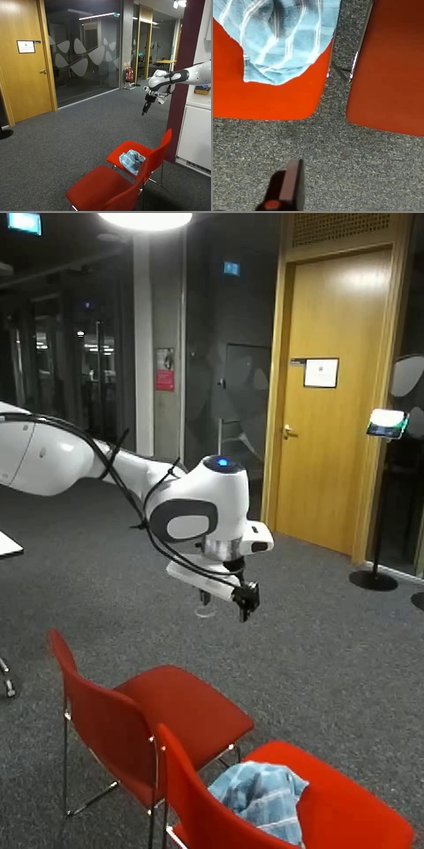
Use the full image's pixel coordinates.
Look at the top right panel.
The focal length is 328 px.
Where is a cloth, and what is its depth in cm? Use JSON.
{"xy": [274, 25], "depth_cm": 57.2}
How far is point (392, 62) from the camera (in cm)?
72.6
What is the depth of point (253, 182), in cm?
148.2
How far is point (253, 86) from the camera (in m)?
0.723
